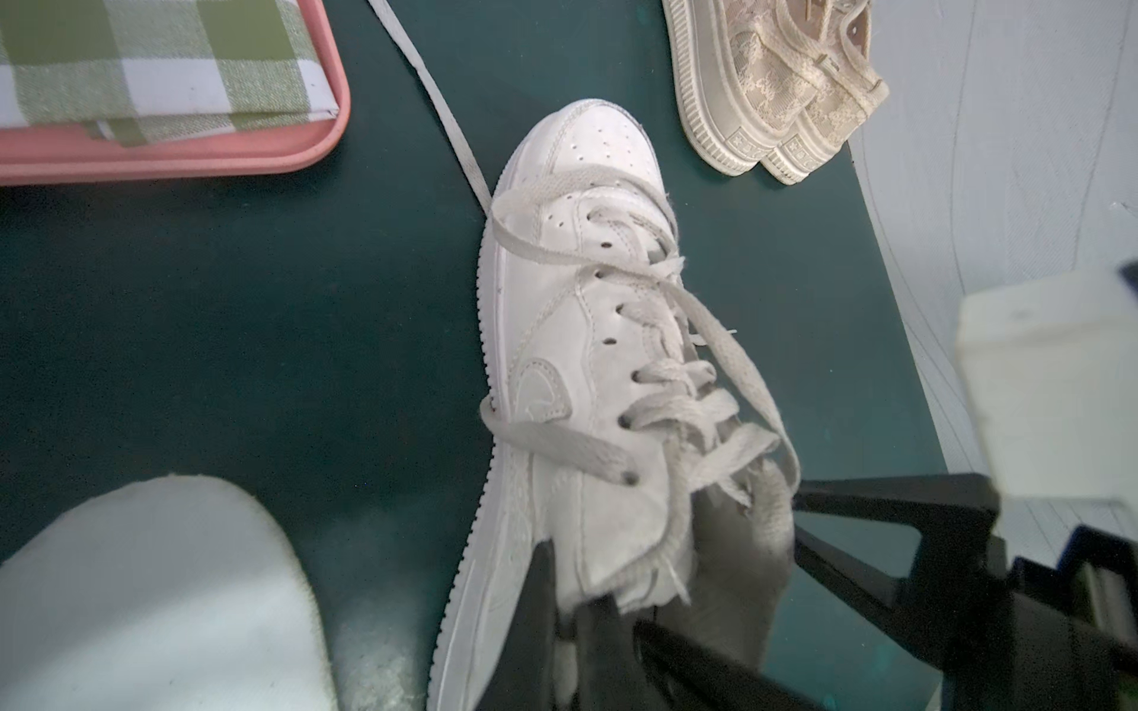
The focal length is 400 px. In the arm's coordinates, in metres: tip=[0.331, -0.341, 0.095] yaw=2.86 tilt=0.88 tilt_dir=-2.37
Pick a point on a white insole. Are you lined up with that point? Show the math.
White insole: at (153, 590)
Where the gripper would land if lowered vertically: (465, 528)
Gap right in the image: about -0.089 m
Gap up in the image: about -0.008 m
Image right, in the arm's axes = (cos(yaw), sin(yaw)) = (cos(2.86), sin(2.86)) = (-0.961, 0.278)
Image up, in the arm's axes = (-sin(yaw), cos(yaw)) = (-0.278, -0.961)
Move = gap right * image right + gap up * image up = -0.089 * (-0.961, 0.278) + (-0.008) * (-0.278, -0.961) = (0.088, -0.017) m
Target = tip + move = (0.331, -0.341) + (0.088, -0.017) = (0.419, -0.358) m
Length of the move = sqrt(0.088^2 + (-0.017)^2) = 0.090 m
Lined up (within 0.02 m)? 0.090 >= 0.02, so no
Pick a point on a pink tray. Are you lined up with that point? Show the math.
Pink tray: at (184, 160)
Where the gripper would land if lowered vertically: (465, 528)
Gap right in the image: about -0.103 m
Gap up in the image: about 0.111 m
Image right, in the arm's axes = (cos(yaw), sin(yaw)) = (cos(2.86), sin(2.86)) = (-0.961, 0.278)
Image up, in the arm's axes = (-sin(yaw), cos(yaw)) = (-0.278, -0.961)
Move = gap right * image right + gap up * image up = -0.103 * (-0.961, 0.278) + 0.111 * (-0.278, -0.961) = (0.068, -0.135) m
Target = tip + move = (0.331, -0.341) + (0.068, -0.135) = (0.399, -0.476) m
Length of the move = sqrt(0.068^2 + (-0.135)^2) = 0.151 m
Lined up (within 0.02 m)? 0.151 >= 0.02, so no
